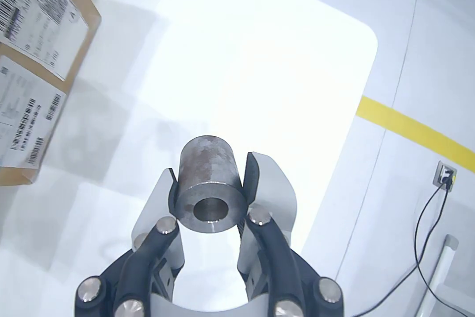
is the grey metal cylinder over 5.9 cm wide
No.

The grey metal cylinder: how long? Round it.
Approx. 5 cm.

What's the camera's distance to the box? Round it.
Approx. 18 cm.

